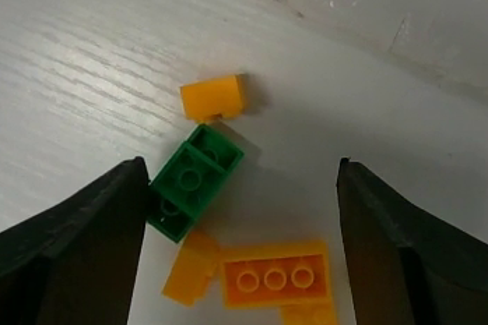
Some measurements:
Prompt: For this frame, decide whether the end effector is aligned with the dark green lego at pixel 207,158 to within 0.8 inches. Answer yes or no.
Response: yes

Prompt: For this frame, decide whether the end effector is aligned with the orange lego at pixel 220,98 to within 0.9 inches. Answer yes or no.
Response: yes

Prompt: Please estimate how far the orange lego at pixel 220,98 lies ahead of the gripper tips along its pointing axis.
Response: around 0.7 inches

